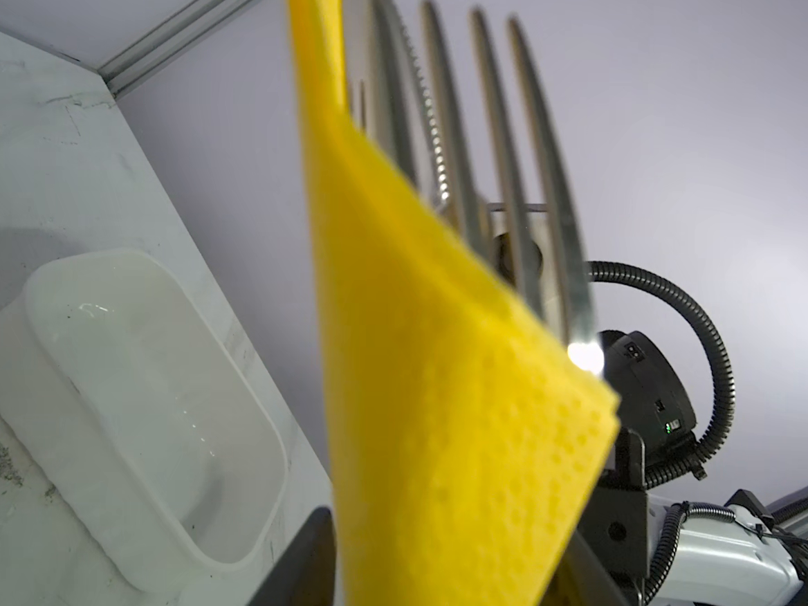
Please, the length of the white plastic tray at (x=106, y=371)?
23.8 centimetres

